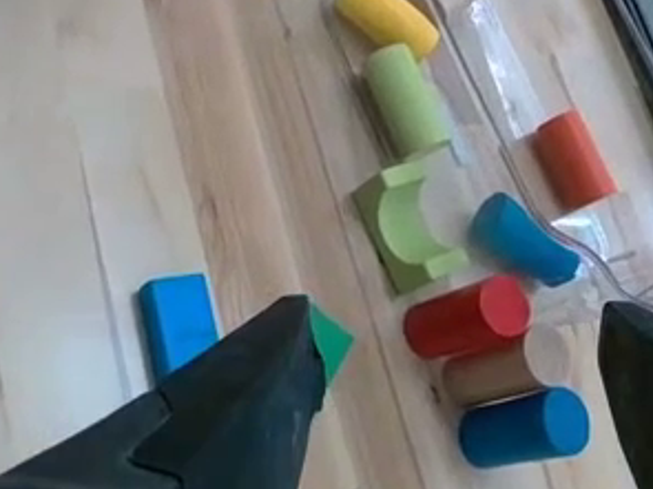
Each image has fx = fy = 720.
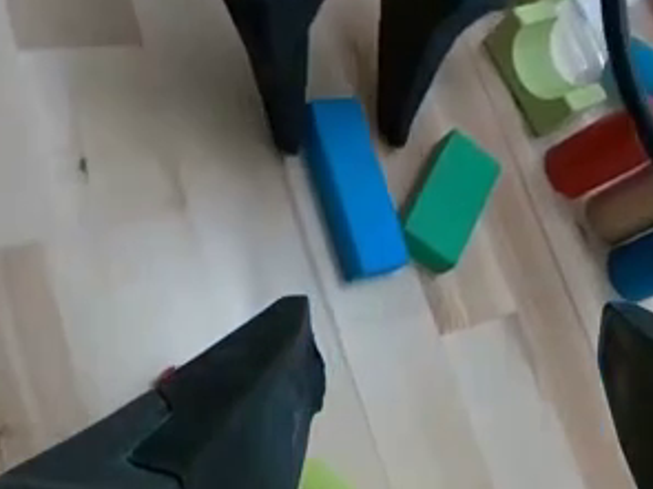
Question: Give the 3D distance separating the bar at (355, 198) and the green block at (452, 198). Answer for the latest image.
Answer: 1.9 inches.

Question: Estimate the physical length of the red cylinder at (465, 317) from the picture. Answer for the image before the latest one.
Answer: 2.6 inches.

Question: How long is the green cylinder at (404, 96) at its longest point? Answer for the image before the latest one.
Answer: 2.4 inches.

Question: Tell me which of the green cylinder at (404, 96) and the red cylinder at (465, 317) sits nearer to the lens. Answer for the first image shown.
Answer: The red cylinder.

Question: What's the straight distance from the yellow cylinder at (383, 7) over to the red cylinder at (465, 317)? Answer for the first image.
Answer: 7.1 inches.

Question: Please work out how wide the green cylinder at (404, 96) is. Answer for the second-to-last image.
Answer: 1.3 inches.

